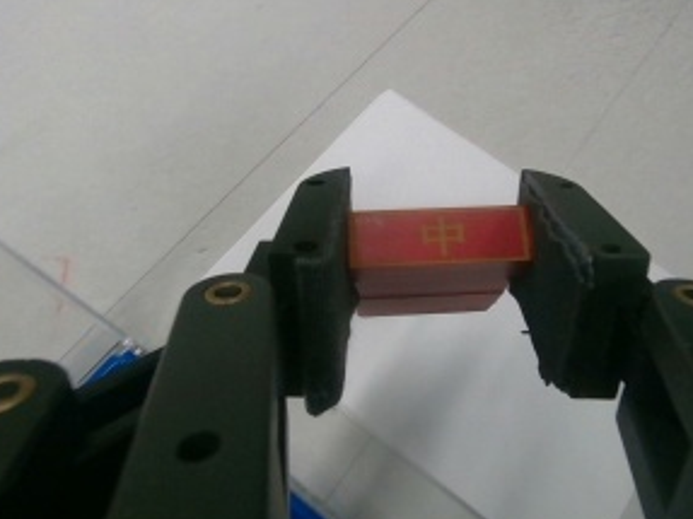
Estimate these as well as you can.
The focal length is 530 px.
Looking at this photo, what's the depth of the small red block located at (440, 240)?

97mm.

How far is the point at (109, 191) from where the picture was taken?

195mm.

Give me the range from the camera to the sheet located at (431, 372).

166mm.

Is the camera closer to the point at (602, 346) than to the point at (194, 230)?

Yes.

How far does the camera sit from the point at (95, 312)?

177mm.

